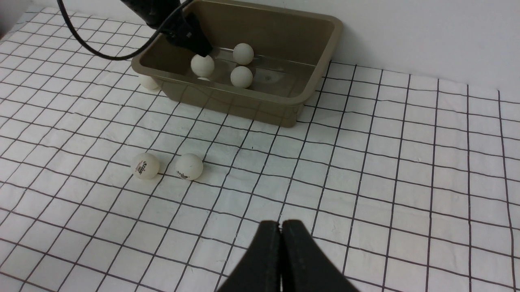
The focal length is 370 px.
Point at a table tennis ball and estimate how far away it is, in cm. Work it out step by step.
Pixel: (242, 51)
Endpoints: (232, 53), (253, 53)
Size in the image = 253 - 232 = 21 px
Physical size ≈ 3.9 cm
Distance from the camera = focal length × physical size / size in the image = 370 × 3.9 / 21 = 68.7 cm
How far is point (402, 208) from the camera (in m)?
0.50
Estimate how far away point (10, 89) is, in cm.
71.9
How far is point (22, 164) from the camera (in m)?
0.59
